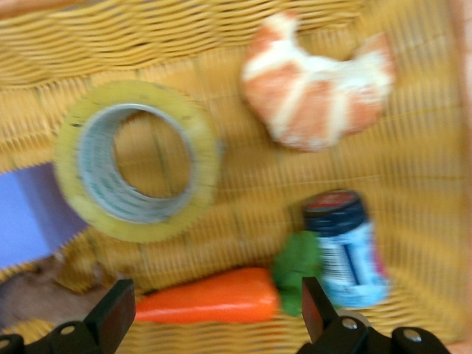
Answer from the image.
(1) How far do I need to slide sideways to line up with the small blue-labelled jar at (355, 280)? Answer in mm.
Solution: Approximately 96 millimeters right.
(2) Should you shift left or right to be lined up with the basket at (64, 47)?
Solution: My answer: left.
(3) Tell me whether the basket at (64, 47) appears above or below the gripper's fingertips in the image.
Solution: In the image, the basket at (64, 47) is above the gripper's fingertips.
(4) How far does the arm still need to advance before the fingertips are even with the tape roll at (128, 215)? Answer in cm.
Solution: About 5.1 centimeters along the axis.
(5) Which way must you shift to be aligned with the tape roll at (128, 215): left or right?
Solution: Left, no doubt.
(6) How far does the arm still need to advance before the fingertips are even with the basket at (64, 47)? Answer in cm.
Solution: 4.4 centimeters from the fingertips.
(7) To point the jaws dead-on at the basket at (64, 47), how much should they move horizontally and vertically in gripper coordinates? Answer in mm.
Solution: It's 105 millimeters left and 143 millimeters up in the gripper's frame.
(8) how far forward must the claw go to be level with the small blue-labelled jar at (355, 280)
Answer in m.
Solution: 0.038 meters.
